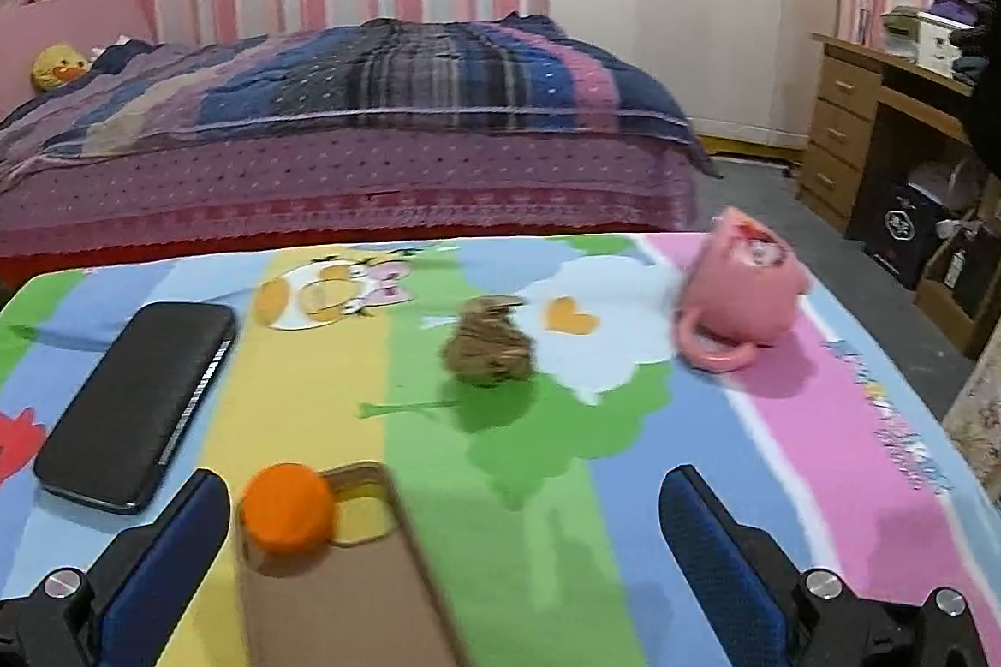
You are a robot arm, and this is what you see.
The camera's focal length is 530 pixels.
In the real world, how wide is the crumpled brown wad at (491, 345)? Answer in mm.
43 millimetres
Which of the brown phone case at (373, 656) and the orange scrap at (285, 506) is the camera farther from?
The orange scrap
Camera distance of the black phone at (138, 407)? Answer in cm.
25.2 centimetres
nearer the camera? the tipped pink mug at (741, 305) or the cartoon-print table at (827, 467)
The cartoon-print table
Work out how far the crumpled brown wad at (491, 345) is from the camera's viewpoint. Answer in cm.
26.5 centimetres
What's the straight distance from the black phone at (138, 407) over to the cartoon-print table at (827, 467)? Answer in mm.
371 millimetres
